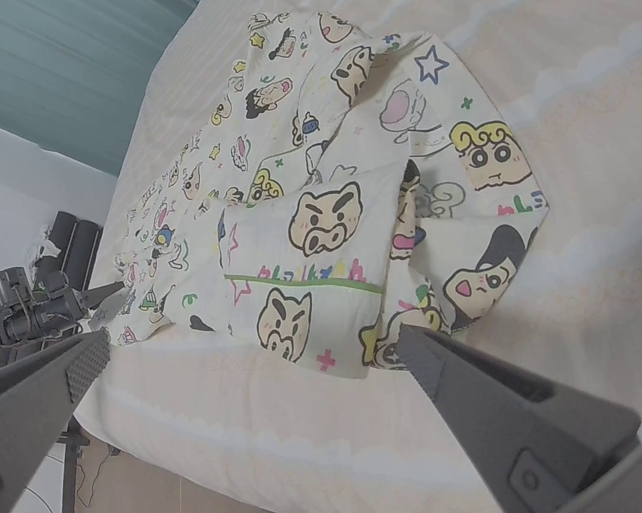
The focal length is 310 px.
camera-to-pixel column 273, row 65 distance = 0.302 metres
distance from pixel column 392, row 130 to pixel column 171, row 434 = 0.329 metres
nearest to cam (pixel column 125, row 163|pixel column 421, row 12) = Pixel column 421, row 12
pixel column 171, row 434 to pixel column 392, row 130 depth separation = 0.071 metres
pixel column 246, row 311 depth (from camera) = 0.187 metres
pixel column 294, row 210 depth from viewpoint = 0.185 metres
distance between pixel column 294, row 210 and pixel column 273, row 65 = 0.222 metres
